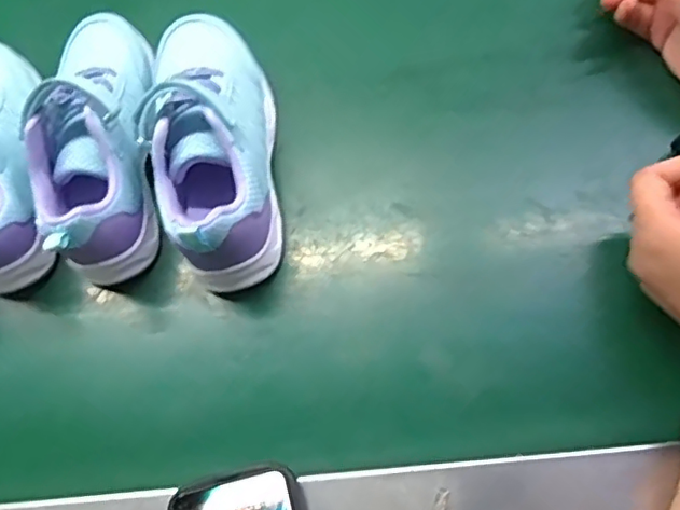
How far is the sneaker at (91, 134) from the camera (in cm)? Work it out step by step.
Opposite edges: (88, 17), (96, 287)
Physical span across the view ≈ 19.2 cm
Span in the image = √((96 − 88)² + (287 − 17)²) = 270 px
Focal length ≈ 610 px
Distance from the camera = focal length × physical span / span in the image = 610 × 19.2 / 270 = 43.4 cm
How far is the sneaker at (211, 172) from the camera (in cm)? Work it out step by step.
Opposite edges: (200, 14), (218, 293)
Physical span across the view ≈ 19.0 cm
Span in the image = √((218 − 200)² + (293 − 14)²) = 280 px
Distance from the camera = focal length × physical span / span in the image = 610 × 19.0 / 280 = 41.4 cm
